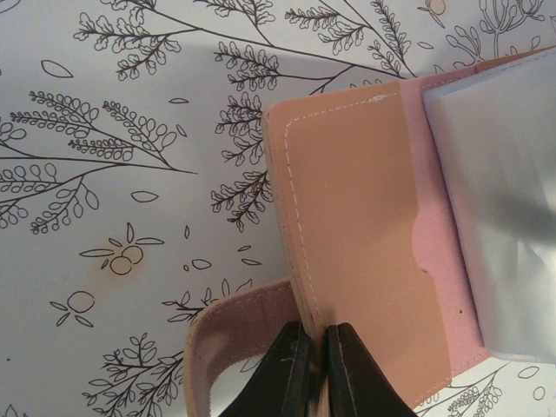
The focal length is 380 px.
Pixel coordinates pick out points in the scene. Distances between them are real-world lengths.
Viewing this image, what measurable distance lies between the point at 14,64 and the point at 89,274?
5.4 cm

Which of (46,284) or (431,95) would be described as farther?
(431,95)

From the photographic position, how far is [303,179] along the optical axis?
0.100 m

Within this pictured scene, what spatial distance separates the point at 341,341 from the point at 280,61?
0.265 feet

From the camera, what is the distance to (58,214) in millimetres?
98

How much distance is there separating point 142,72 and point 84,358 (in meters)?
0.076

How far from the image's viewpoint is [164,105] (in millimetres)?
104

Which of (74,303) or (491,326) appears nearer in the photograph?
(74,303)

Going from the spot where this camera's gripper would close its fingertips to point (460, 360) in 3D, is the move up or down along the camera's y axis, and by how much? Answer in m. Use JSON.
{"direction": "down", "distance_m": 0.020}

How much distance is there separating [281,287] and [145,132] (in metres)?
0.057

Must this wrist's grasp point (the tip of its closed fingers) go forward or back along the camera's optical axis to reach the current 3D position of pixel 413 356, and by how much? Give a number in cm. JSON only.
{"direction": "forward", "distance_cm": 2.3}

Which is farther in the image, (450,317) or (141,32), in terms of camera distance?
(450,317)

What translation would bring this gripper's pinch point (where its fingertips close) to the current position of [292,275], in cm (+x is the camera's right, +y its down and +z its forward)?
(-0.7, -1.6, 0.5)

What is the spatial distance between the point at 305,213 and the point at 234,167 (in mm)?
25

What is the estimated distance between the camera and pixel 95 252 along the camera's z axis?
0.101 meters

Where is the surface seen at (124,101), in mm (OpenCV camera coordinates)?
(-40, -28, 102)

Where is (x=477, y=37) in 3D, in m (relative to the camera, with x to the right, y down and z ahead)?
(0.074, -0.063, 0.132)

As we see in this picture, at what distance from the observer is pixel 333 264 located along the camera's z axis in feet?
0.337

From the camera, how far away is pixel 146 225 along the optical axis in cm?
10.4

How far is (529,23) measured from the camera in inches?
5.44

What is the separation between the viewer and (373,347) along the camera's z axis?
0.109 m

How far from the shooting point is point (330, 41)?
0.382 ft

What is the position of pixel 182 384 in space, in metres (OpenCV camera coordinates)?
(-0.026, 0.049, 0.107)

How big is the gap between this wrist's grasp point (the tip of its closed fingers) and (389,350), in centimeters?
3.1

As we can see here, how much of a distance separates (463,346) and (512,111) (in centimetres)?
8.1
